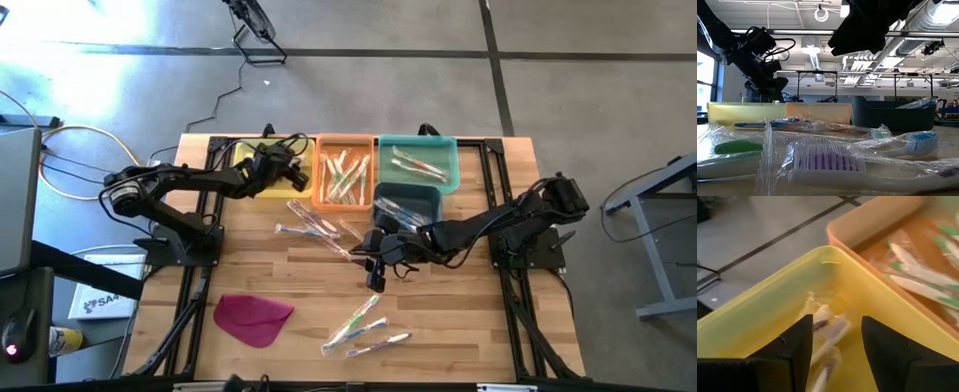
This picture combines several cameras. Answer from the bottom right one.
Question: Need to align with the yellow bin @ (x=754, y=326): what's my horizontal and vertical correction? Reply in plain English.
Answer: Just 8.0 centimeters to the left and 3.9 centimeters down.

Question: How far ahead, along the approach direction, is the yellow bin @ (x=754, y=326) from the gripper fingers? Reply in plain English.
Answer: About 6.6 centimeters along the axis.

